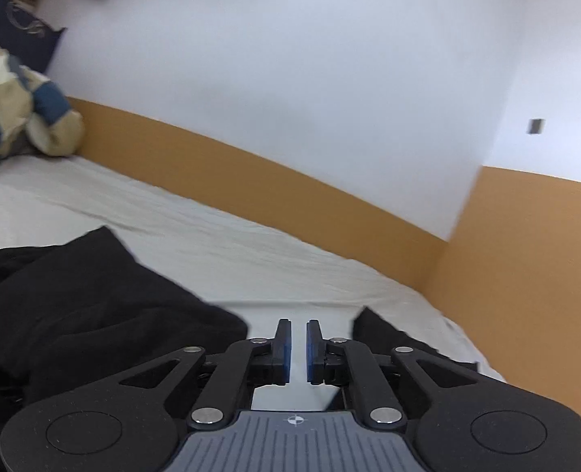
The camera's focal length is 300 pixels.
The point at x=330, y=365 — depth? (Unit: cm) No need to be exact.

The depth is 9 centimeters.

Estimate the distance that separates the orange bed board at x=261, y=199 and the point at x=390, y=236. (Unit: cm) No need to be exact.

approx 38 centimeters

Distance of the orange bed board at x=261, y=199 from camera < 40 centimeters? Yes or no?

No.

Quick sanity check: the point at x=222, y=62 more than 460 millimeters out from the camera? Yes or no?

Yes.

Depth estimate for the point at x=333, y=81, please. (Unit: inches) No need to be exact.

I'd estimate 32 inches.

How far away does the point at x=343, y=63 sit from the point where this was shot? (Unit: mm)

I'd estimate 792 millimeters.

